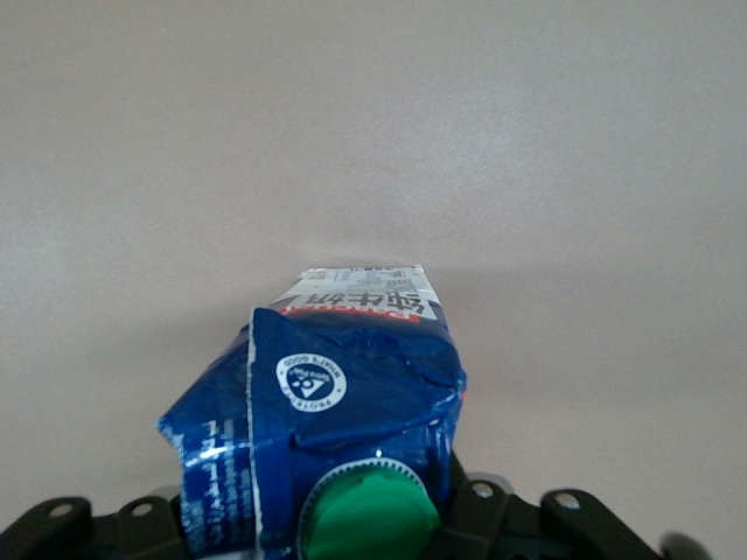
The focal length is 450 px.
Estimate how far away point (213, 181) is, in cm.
28.2
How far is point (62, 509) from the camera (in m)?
0.101
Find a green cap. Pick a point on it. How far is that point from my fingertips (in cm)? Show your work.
Where the fingertips would meet: at (346, 446), depth ≈ 16.4 cm
Green cap: at (371, 513), depth ≈ 9.7 cm
Ahead = object depth − fingertip depth = 9.7 − 16.4 = -6.7 cm
Right of the fingertips ≈ 1.0 cm
Down from the fingertips ≈ -0.9 cm
Total distance = √(ahead² + right² + down²) = √((-6.7)² + 1.0² + (-0.9)²) = 6.8 cm
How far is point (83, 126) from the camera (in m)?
0.282
